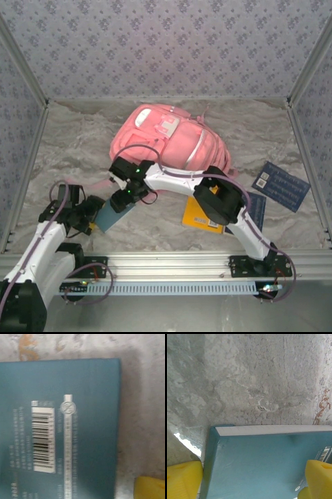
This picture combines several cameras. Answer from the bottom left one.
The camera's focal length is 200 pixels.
Please report the left/right offset of the barcode located at (44, 438) from the gripper. (Unit: inches) Just the number. Count right as positive.
-0.3

How far into the scene is the barcode located at (44, 438), counting from the camera, in inches? Just the number.
3.5

To get the barcode located at (44, 438) straight ahead of the gripper, up or down in its camera view?
up

